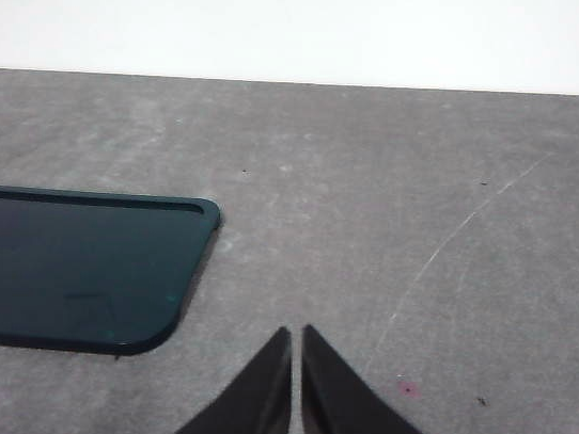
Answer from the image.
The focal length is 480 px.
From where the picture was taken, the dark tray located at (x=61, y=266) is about 32.8 cm away.
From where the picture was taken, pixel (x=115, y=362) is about 26.2 cm away.
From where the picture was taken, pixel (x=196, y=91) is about 66.0 cm away.
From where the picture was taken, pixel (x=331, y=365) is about 9.8 cm away.
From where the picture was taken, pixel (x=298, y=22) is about 64.6 cm away.
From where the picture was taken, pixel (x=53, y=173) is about 44.7 cm away.
